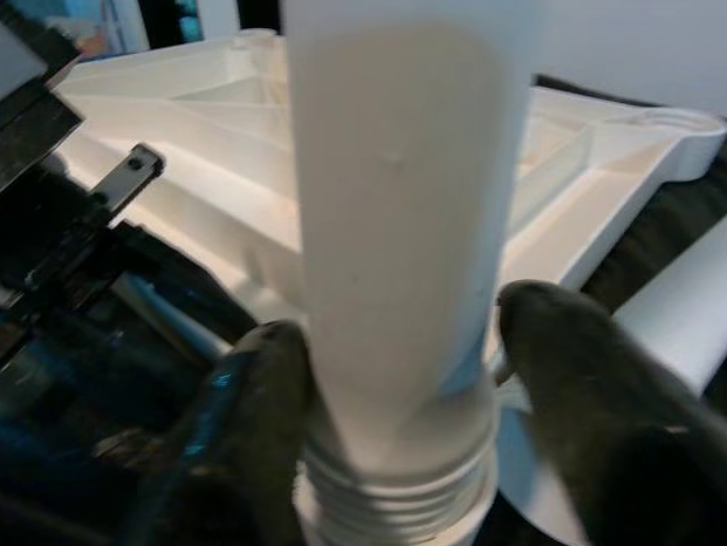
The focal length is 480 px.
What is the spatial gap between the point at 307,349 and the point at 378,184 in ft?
0.113

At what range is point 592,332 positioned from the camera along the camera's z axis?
0.234 ft

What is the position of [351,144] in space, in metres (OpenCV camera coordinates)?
(-0.002, -0.017, 0.062)

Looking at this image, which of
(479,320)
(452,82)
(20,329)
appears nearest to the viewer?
(452,82)

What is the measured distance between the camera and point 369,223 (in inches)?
2.63

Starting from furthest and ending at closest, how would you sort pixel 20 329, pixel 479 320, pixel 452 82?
pixel 20 329
pixel 479 320
pixel 452 82

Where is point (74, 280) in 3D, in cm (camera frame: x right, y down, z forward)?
(-8.9, 0.2, 14.6)

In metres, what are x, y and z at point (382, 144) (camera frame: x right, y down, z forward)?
(0.002, -0.017, 0.062)

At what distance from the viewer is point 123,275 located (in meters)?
0.173

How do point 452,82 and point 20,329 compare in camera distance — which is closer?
point 452,82

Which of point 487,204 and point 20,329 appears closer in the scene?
point 487,204

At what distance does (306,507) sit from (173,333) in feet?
0.381

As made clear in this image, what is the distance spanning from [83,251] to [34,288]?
0.016 metres

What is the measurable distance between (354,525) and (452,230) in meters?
0.060

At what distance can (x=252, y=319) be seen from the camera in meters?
0.182

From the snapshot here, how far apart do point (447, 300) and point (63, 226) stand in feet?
0.388

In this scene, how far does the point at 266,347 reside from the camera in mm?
77

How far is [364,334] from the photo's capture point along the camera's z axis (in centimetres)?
7.7

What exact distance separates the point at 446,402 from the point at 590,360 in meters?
0.027

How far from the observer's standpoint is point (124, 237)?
0.511 ft

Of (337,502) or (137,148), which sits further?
(137,148)

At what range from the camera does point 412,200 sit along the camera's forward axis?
0.213ft

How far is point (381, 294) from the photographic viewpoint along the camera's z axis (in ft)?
0.239
